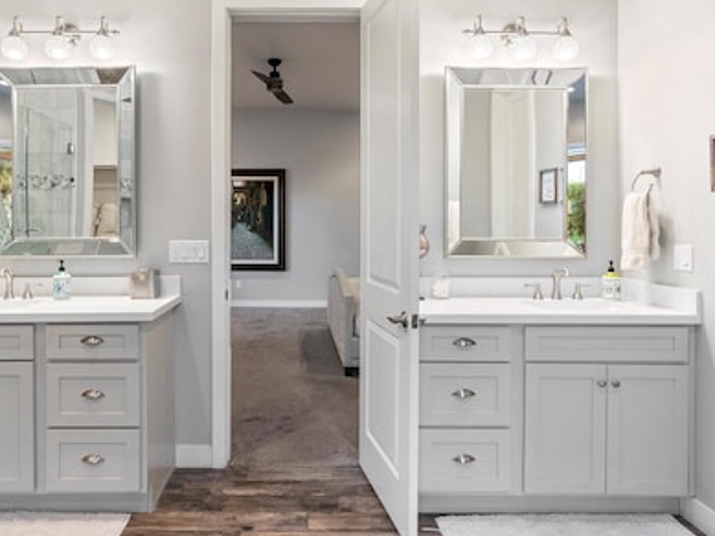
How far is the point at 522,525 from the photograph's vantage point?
2.63 m

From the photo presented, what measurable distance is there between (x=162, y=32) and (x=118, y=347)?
5.24 ft

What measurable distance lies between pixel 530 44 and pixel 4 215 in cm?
275

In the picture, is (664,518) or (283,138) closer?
(664,518)

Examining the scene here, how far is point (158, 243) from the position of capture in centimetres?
300

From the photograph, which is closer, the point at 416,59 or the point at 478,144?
the point at 416,59

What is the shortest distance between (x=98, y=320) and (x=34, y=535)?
86cm

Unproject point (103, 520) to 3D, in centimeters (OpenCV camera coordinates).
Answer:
(-106, 104, 249)

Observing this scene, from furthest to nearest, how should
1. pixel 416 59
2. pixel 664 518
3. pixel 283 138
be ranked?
pixel 283 138, pixel 664 518, pixel 416 59

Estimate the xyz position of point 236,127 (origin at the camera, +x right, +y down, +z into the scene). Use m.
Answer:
(-1.69, -1.95, 8.14)

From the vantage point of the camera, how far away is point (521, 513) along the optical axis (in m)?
2.73

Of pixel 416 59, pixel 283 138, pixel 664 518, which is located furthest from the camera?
pixel 283 138

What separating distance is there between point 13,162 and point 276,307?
561cm

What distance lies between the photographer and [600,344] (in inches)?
104

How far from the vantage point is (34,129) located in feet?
9.38

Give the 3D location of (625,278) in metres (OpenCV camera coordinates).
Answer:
(1.31, 0.04, 3.14)

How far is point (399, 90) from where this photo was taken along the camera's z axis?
2.37m

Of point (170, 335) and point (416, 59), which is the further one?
point (170, 335)

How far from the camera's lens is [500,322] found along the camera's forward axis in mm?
2605

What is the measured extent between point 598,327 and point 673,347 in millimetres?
314

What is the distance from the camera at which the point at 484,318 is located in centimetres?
259

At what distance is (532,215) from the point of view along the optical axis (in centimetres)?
317

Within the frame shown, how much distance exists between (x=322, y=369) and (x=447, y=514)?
2.55 meters
